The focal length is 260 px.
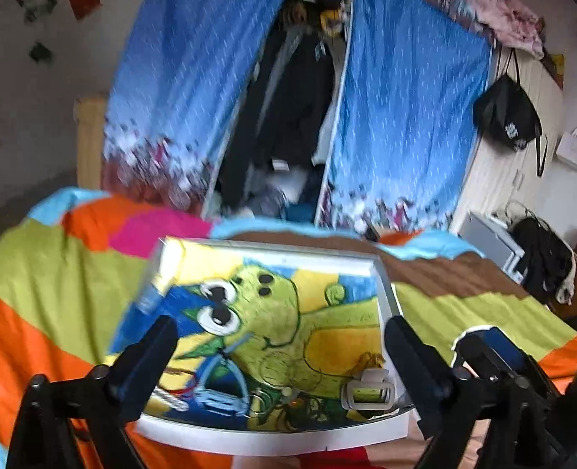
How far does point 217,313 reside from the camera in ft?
1.059

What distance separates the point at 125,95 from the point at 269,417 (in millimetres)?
1202

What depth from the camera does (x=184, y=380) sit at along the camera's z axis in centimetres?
24.6

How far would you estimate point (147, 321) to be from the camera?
283 mm

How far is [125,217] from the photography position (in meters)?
0.466

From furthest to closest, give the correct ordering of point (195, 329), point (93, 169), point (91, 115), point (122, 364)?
point (93, 169) → point (91, 115) → point (195, 329) → point (122, 364)

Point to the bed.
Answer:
(48, 263)

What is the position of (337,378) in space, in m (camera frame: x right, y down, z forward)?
(0.062, 0.178, 0.279)

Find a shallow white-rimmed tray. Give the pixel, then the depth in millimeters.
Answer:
(277,438), 217 millimeters

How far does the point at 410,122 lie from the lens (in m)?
0.893

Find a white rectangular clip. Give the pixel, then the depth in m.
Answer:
(368, 394), 0.260 m

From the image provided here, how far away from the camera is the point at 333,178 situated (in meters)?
0.986

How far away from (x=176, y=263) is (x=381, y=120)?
92.3 centimetres

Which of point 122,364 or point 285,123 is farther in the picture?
point 285,123

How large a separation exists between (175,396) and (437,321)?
423 mm

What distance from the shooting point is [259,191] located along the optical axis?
3.806 ft

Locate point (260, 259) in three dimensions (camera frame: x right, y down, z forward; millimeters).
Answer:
(-42, 38, 392)

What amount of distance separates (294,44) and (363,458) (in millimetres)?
1166

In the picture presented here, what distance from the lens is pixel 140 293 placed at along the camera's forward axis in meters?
0.290

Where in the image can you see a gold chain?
(366, 361)

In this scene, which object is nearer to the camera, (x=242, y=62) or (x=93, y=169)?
(x=242, y=62)
